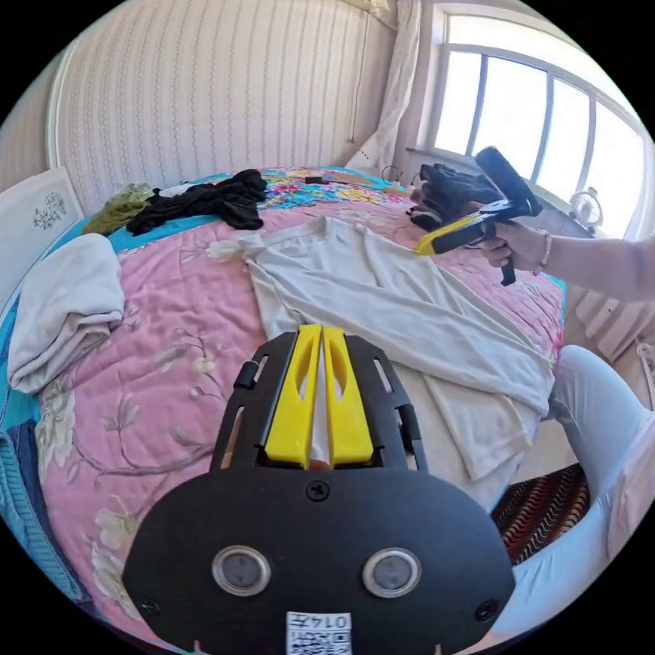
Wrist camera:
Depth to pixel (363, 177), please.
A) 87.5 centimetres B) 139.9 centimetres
B)
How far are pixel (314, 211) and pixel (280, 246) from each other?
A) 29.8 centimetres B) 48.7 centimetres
A)
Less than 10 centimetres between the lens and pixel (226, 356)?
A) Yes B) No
B)
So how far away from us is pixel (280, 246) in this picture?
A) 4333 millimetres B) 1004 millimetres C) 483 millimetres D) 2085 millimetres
C)
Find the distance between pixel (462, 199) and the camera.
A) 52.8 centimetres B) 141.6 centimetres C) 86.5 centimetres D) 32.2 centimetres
A)
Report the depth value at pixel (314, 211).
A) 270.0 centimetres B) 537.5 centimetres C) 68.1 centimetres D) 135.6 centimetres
C)
